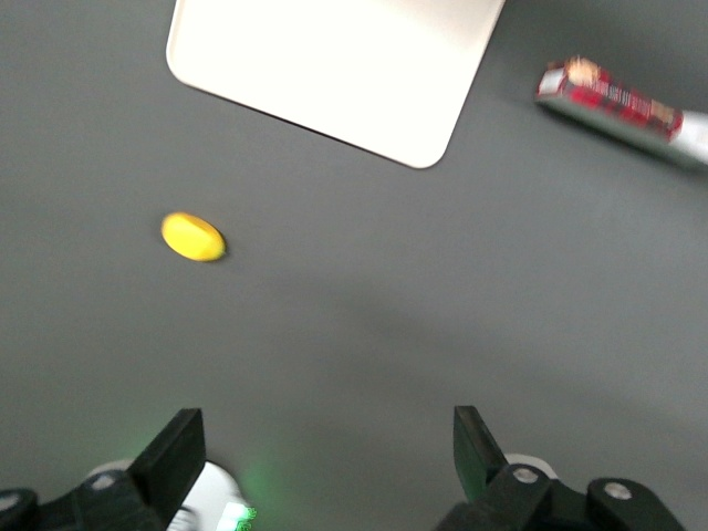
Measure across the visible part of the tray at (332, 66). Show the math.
Actual size ≈ 36.2 cm
Edges: (187, 84), (470, 84)
Apparent size = 470 - 187 = 283 px
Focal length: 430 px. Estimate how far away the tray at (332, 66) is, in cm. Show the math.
Distance from the camera = focal length · actual size / apparent size = 430 · 36.2 / 283 = 55.0 cm
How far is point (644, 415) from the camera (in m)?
0.668
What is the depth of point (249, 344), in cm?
63.6
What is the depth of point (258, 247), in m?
0.600
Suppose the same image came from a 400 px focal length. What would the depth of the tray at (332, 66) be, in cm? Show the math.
Distance from the camera = focal length · actual size / apparent size = 400 · 36.2 / 283 = 51.2 cm
